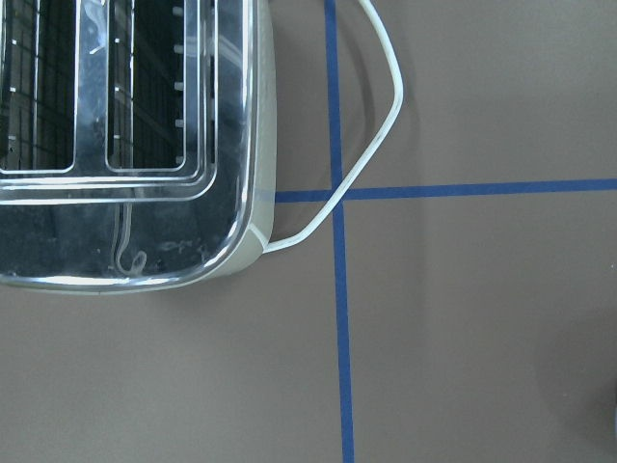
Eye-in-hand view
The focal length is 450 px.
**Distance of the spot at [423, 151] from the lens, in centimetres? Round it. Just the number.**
39

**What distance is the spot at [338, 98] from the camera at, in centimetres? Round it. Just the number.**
40

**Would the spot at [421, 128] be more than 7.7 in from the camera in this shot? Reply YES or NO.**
YES

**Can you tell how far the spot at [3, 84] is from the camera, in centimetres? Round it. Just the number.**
22

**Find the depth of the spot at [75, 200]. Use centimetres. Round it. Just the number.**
21

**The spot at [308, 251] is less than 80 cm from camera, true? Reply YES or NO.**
YES

